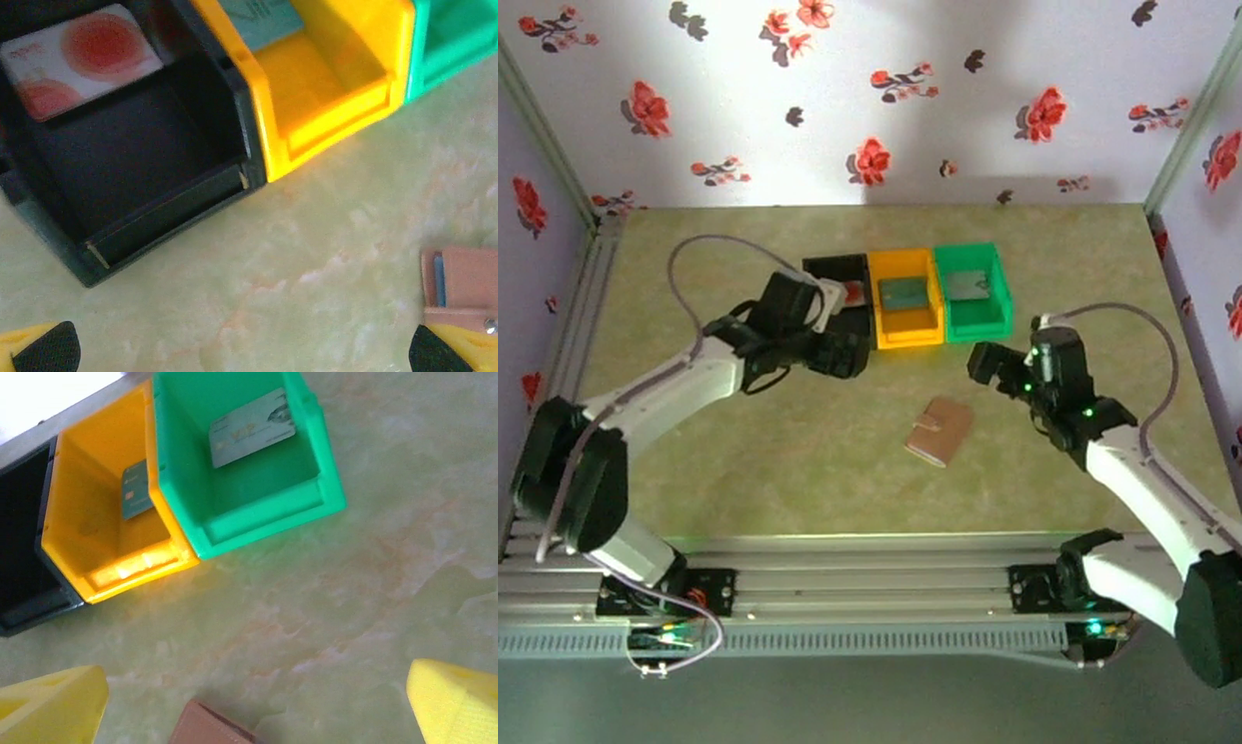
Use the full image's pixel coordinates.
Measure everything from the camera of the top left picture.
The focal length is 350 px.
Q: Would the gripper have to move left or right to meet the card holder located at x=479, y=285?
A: Right
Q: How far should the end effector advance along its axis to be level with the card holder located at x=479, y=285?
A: 117mm
